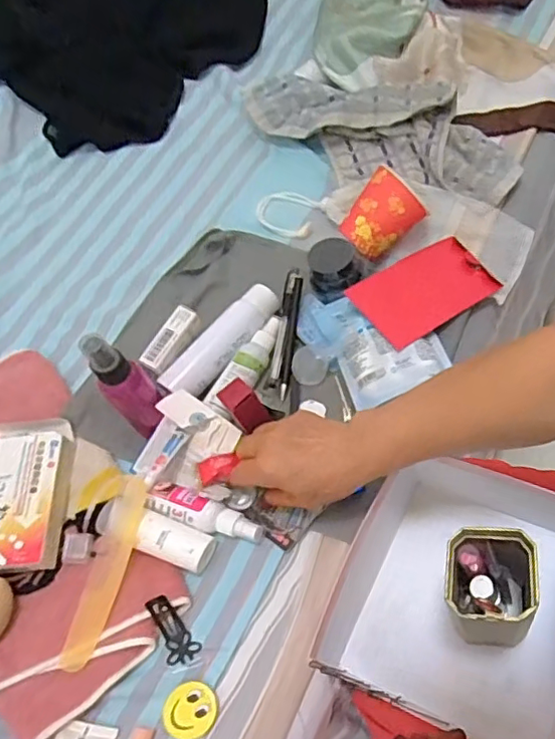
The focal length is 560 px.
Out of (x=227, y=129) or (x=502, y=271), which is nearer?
(x=502, y=271)

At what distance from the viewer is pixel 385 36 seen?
0.802 metres

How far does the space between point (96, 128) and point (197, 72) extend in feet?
0.586

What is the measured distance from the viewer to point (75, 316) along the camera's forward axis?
70.9 cm

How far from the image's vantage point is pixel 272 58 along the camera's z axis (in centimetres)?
87.5

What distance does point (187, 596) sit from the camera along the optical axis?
508mm

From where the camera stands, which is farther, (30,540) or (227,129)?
(227,129)

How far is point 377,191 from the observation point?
24.03 inches

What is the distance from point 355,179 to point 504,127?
202 mm

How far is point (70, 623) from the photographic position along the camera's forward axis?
0.514m

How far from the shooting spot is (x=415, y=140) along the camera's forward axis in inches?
28.06

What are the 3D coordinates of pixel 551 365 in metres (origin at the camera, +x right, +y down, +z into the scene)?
(0.178, -0.001, 0.330)

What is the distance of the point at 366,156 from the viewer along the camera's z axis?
0.751 meters

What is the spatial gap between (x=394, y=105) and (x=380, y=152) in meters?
0.054

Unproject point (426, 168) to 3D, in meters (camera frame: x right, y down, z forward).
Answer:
(0.196, -0.243, 0.701)

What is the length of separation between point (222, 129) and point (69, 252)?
26.1 centimetres

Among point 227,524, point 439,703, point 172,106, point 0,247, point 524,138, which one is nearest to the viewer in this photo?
point 439,703

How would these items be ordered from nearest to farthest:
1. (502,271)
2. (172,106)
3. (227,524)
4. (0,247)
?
(227,524), (502,271), (0,247), (172,106)

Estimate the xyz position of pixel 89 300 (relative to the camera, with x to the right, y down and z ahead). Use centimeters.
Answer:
(-18.9, -6.7, 71.8)

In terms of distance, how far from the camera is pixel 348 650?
478 millimetres

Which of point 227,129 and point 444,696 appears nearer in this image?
point 444,696

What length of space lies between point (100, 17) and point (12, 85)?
158mm

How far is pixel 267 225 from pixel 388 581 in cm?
43.5
